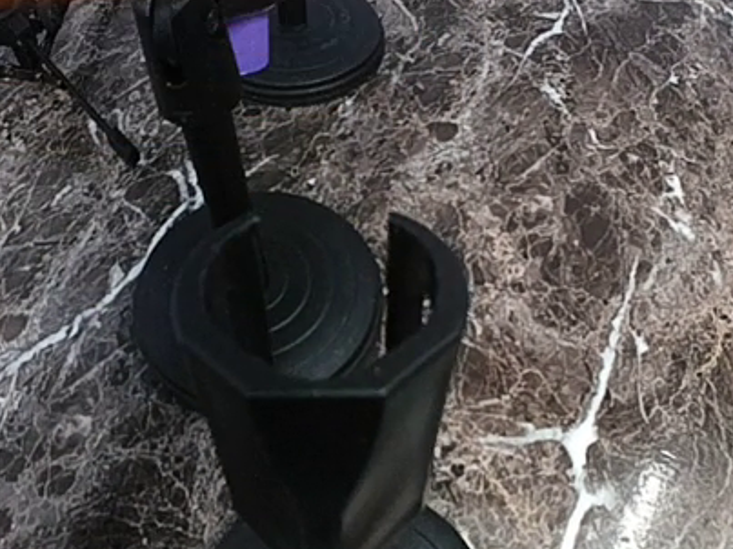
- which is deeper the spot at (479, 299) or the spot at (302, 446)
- The spot at (479, 299)
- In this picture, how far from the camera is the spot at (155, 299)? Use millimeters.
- 269mm
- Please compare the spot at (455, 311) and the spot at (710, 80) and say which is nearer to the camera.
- The spot at (455, 311)
